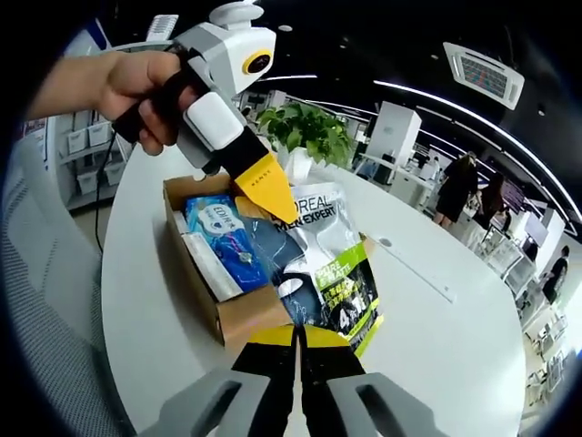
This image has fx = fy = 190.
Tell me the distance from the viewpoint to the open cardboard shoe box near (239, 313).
Around 0.154 meters.
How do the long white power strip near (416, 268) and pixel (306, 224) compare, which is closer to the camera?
Pixel (306, 224).
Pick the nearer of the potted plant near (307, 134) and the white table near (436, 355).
The white table.
